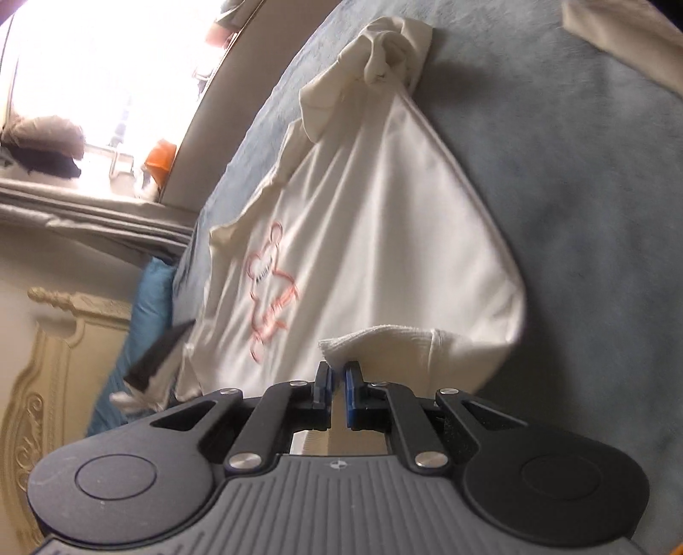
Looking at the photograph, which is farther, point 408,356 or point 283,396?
point 408,356

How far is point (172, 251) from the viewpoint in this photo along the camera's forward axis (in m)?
1.497

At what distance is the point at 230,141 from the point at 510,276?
149.6 centimetres

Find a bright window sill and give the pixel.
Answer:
(107, 150)

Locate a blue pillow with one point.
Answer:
(150, 308)

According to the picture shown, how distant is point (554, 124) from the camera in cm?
14.4

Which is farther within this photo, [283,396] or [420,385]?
[420,385]

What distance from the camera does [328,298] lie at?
296mm

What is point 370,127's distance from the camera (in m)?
0.275

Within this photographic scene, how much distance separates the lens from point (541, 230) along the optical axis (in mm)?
149

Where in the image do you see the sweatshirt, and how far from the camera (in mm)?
(363, 239), 265 mm

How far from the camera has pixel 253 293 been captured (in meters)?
0.433

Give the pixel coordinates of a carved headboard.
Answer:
(51, 363)

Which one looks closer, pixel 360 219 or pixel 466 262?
pixel 466 262

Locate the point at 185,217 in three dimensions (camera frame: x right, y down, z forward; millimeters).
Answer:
(-865, -414, 1600)

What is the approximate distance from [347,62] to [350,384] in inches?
11.54

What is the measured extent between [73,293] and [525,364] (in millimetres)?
1863

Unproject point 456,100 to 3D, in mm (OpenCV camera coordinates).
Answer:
(94, -152, 208)

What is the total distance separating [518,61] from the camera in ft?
0.535

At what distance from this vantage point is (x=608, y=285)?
4.50 inches

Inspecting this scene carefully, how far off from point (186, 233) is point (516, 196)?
168.7cm
